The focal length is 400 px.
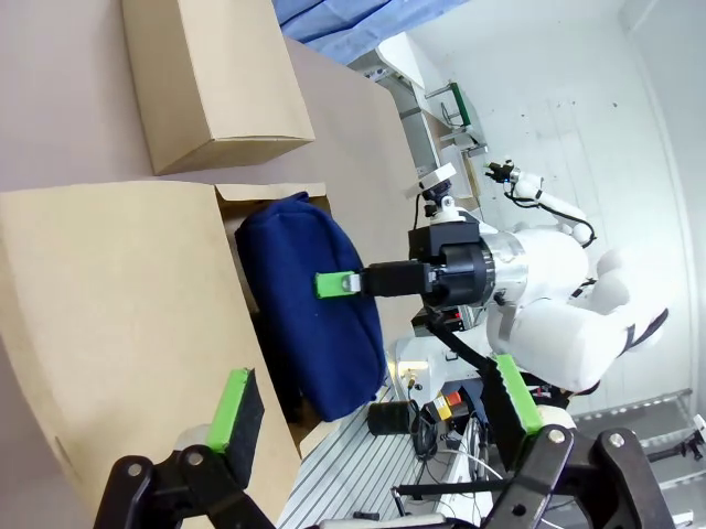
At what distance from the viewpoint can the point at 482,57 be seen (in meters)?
2.853

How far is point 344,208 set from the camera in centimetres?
68.8

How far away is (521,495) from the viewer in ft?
0.233

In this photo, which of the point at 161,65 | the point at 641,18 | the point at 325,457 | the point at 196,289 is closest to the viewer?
the point at 196,289

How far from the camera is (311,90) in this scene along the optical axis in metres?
0.666

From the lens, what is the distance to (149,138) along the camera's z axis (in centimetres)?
33.9

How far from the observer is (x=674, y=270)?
2525 mm

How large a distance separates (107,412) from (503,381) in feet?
0.558

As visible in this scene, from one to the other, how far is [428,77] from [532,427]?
230.8 centimetres

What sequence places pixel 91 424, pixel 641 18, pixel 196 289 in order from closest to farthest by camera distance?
1. pixel 91 424
2. pixel 196 289
3. pixel 641 18

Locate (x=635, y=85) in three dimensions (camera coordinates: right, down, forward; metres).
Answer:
(2.275, -1.488, 2.396)

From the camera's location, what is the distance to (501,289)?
1.375 feet

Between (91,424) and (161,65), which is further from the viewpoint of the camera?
(161,65)

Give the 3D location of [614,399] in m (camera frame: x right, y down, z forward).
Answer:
(2.375, 1.172, 2.956)

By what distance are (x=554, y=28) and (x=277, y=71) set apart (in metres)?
3.254

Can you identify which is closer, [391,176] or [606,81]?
[391,176]

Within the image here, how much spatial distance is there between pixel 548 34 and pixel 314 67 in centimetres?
294.2

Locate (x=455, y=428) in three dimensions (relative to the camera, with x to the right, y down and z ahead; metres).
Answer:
(0.355, 0.549, 1.289)

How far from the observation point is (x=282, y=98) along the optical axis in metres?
0.409

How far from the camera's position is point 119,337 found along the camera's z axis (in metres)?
0.178

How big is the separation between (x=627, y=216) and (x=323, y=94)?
116.07 inches

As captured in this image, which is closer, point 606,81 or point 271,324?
point 271,324

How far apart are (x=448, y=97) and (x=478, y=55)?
3.742ft
